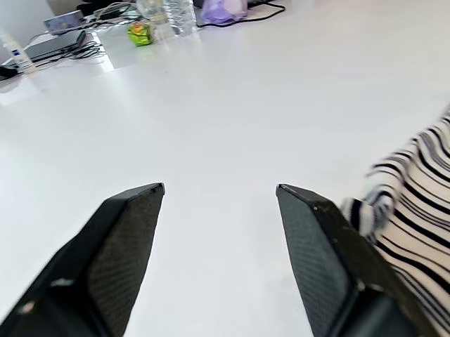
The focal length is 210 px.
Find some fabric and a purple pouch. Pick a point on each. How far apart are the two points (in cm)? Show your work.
Fabric: at (402, 214), depth ≈ 13.0 cm
Purple pouch: at (216, 10), depth ≈ 52.7 cm
Gap in the image plane ≈ 46.1 cm
Depth gap = 52.7 - 13.0 = 39.7 cm
Distance = √(gap in the image plane² + depth gap²) = √(46.1² + 39.7²) = 60.8 cm
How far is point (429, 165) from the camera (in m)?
0.148
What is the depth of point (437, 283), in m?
0.104
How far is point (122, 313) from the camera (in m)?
0.065
